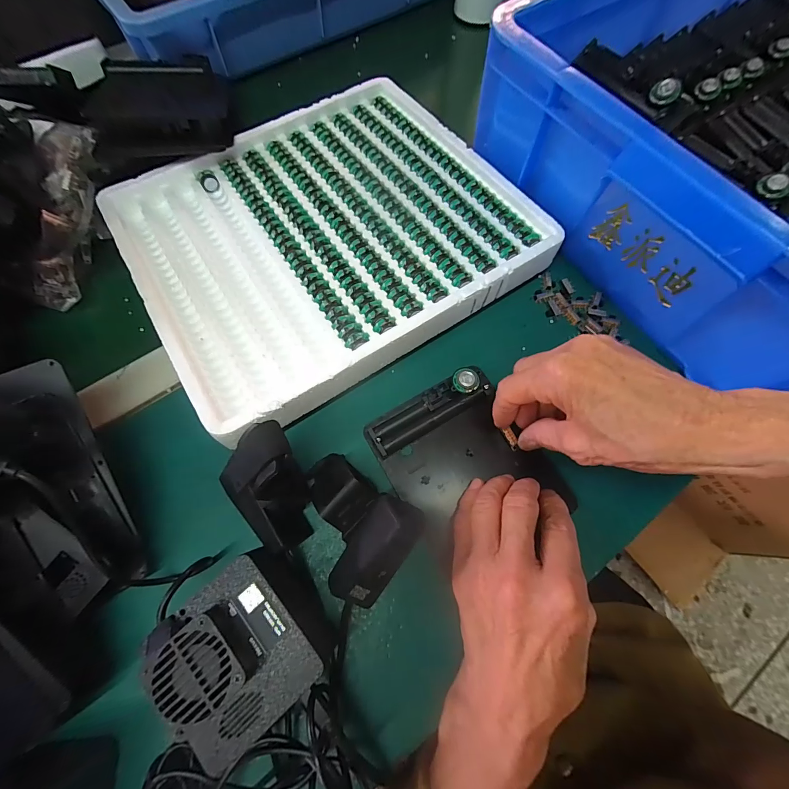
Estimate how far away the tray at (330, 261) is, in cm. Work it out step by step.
Edges: (180, 382), (545, 211)
Actual size ~ 36.5 cm
Apparent size = sqrt((545 - 180)**2 + (382 - 211)**2) = 403 px
Focal length ~ 350 px
Distance = focal length * actual size / apparent size = 350 * 36.5 / 403 = 31.7 cm
